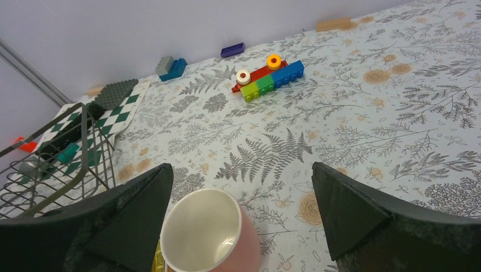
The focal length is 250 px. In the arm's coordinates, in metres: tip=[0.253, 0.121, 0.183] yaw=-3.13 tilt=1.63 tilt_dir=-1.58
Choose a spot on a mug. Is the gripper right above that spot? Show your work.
Mug: at (209, 238)
Spot straight below the gripper: (297, 260)
Error right in the picture ≈ -0.100 m
Error up in the picture ≈ 0.030 m
Picture right, in the arm's axes = (cos(yaw), sin(yaw)) = (cos(-3.13), sin(-3.13)) = (-1.000, -0.012)
Picture up, in the arm's axes = (-sin(yaw), cos(yaw)) = (0.012, -1.000)
Move = error right · picture right + error up · picture up = -0.100 · (-1.000, -0.012) + 0.030 · (0.012, -1.000) = (0.100, -0.029) m
Target = tip + move = (0.253, 0.121) + (0.100, -0.029) = (0.353, 0.092) m
Length of the move = √(0.100² + (-0.029)²) = 0.104 m
Lined up (within 0.02 m)? 0.104 ≥ 0.02, so no
